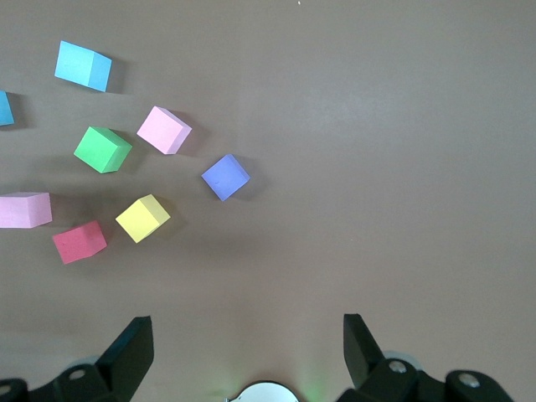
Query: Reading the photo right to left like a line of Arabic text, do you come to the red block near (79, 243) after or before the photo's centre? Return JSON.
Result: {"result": "after"}
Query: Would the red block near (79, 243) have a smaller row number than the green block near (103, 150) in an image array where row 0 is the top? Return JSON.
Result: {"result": "no"}
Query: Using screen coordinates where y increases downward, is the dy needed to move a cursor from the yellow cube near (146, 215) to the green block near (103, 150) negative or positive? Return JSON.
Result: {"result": "negative"}
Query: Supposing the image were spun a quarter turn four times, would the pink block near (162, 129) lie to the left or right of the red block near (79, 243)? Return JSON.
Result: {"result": "right"}
